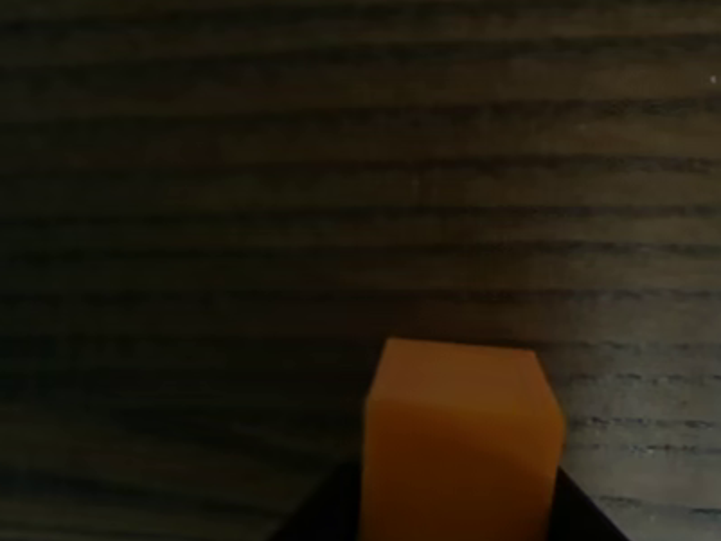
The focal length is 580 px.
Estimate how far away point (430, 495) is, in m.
0.08
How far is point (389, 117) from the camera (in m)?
0.09
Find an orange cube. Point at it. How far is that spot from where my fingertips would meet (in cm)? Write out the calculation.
Where the fingertips would meet: at (443, 495), depth ≈ 9.6 cm
Orange cube: at (464, 432), depth ≈ 7.5 cm
Forward = object depth − fingertip depth = 7.5 − 9.6 = -2.1 cm
Right of the fingertips ≈ 0.3 cm
Down from the fingertips ≈ -1.6 cm
Straight-line distance = √(forward² + right² + down²) = √((-2.1)² + 0.3² + (-1.6)²) = 2.7 cm
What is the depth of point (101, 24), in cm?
8.9
